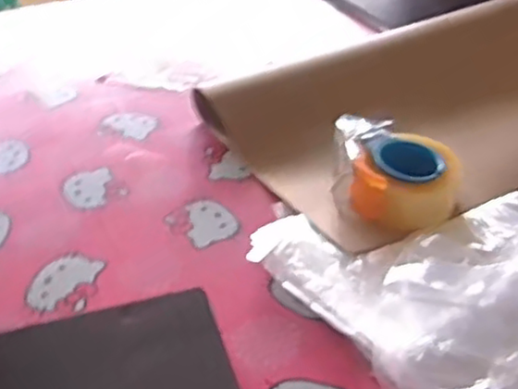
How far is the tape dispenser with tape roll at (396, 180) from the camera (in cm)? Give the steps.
Opposite edges: (335, 174), (461, 174)
True span ≈ 15.0 cm
Span in the image = 461 − 335 = 126 px
Focal length ≈ 660 px
Depth = focal length × true span / span in the image = 660 × 15.0 / 126 = 78.6 cm
